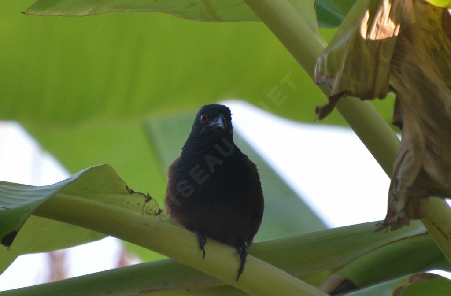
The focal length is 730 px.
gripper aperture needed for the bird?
around 103 millimetres
